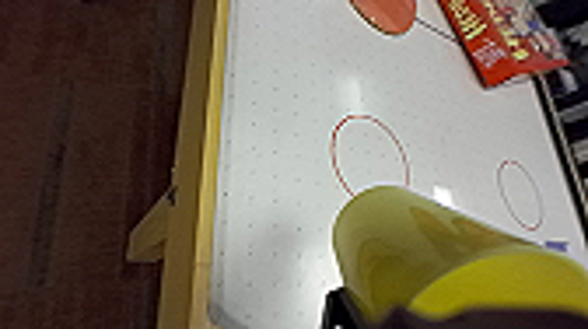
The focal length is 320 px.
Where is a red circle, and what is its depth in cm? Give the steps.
Pixel: (530, 229)
Edges: (504, 161), (538, 230)
Size in pixels = √((538 − 504)² + (230 − 161)²) = 77 px
Physical size ≈ 13.2 cm
Distance from the camera = focal length × physical size ÷ size in pixels = 320 × 13.2 ÷ 77 = 54.9 cm
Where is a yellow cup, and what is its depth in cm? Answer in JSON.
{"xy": [432, 264], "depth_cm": 9.8}
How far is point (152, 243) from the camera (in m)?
0.54
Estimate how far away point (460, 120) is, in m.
0.53
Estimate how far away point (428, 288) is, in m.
0.09
